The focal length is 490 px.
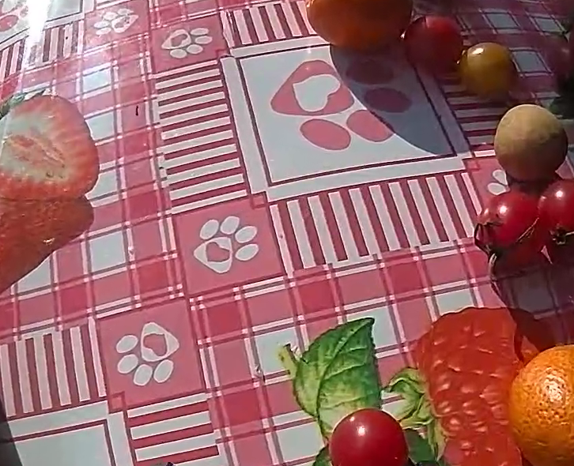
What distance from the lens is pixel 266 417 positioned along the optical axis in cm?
12.5

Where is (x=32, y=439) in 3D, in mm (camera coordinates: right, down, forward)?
(-78, 58, 123)

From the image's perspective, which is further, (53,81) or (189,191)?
(53,81)

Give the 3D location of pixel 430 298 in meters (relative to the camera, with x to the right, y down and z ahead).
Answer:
(0.042, 0.018, 0.139)

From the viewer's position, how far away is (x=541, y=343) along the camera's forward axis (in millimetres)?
133

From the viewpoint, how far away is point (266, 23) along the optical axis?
190 millimetres

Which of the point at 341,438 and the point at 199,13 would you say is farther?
the point at 199,13

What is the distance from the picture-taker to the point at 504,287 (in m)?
0.14

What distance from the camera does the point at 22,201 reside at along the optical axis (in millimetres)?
157

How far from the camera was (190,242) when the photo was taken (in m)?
0.15

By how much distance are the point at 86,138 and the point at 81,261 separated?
5.0 centimetres

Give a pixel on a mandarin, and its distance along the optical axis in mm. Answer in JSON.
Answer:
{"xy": [569, 411], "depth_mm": 96}

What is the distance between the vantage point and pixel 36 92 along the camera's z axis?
180mm

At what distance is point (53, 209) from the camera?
6.13 inches

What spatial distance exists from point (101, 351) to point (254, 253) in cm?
5.4

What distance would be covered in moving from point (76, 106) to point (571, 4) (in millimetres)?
221

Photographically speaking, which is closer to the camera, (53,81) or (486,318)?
(486,318)

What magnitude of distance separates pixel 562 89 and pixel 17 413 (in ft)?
0.77

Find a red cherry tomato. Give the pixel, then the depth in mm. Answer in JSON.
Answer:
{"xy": [368, 447], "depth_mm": 106}
